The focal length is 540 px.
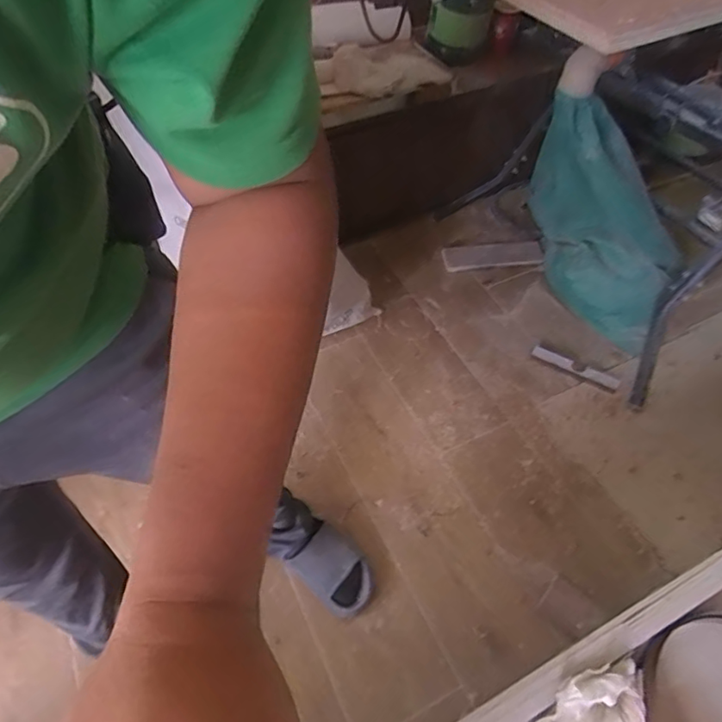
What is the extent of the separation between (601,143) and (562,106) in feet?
0.40

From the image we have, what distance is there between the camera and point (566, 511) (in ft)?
3.62

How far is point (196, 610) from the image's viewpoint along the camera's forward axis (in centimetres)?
21.3

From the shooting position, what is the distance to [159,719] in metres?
0.18

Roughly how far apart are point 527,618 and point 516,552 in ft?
0.39

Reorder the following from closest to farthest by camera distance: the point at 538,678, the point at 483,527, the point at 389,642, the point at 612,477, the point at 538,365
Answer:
the point at 538,678, the point at 389,642, the point at 483,527, the point at 612,477, the point at 538,365

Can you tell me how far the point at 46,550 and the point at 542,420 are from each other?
1.00m

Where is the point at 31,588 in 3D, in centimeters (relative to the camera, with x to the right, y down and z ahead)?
(-43.5, 30.0, 70.7)

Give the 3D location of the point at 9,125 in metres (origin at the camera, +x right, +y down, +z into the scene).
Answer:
(-0.127, -0.085, 0.193)

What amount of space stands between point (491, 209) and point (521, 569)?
1.09 metres

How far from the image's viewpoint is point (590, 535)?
1.07 m

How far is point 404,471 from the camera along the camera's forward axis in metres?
1.17

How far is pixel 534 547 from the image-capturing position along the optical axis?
105.5 centimetres

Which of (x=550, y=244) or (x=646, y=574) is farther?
(x=550, y=244)

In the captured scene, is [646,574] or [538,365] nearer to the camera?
[646,574]

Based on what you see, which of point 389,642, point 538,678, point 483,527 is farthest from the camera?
point 483,527

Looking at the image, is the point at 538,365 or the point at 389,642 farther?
the point at 538,365

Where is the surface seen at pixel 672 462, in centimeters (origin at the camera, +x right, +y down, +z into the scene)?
(68.1, 22.1, 117.2)

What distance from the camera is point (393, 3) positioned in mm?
1564

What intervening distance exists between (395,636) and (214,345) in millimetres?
891

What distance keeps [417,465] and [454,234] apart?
78.5 cm

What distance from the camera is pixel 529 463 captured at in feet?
3.89

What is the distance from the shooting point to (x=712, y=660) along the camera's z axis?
2.092ft
